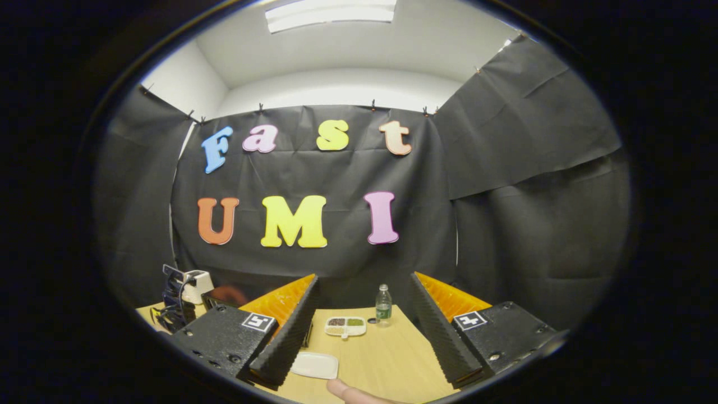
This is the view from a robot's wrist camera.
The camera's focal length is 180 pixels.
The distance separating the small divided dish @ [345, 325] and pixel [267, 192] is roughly 851 mm.
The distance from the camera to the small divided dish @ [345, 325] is 569 mm.
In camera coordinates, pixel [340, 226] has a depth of 934 mm.
